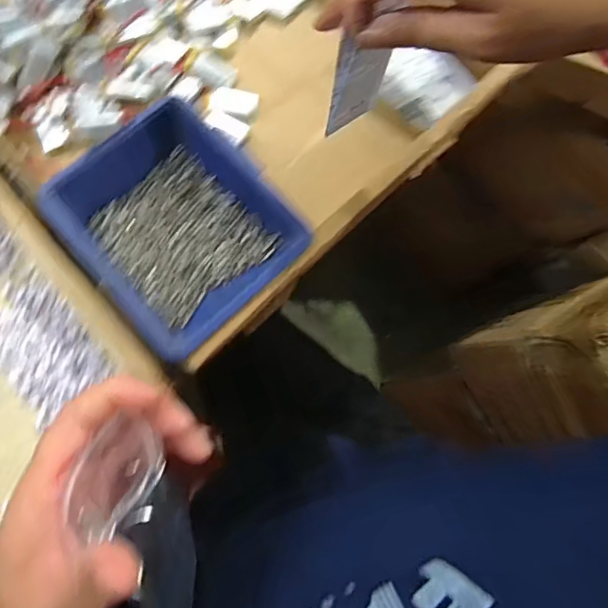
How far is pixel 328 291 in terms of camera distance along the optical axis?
3.683ft

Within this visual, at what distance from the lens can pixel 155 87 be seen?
1.163 feet

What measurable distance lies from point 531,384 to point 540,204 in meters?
0.307

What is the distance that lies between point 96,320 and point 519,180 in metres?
0.733

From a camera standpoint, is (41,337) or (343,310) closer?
(41,337)

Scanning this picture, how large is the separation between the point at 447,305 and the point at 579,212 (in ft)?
1.041

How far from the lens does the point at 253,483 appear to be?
43.3 cm

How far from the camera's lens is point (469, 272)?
996 mm

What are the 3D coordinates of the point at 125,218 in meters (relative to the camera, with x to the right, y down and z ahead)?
(-0.129, -0.062, 0.322)

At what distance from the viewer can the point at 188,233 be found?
336mm

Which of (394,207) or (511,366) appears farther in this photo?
(394,207)

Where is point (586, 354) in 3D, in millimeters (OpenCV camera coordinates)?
(286, 43, 600)

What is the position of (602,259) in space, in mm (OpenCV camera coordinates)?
(424, -78, 819)

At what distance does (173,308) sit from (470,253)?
2.507ft

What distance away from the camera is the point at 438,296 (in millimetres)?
1058

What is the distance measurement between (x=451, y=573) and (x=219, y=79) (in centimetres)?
34.4

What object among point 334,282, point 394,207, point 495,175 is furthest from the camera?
point 334,282

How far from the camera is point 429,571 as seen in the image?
23.0 centimetres

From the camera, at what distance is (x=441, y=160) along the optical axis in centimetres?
88.1

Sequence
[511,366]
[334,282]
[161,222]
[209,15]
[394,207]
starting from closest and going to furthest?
[161,222] < [209,15] < [511,366] < [394,207] < [334,282]

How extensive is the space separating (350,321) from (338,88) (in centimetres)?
89.4

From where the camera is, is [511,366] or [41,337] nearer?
[41,337]

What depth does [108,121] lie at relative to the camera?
1.098 ft
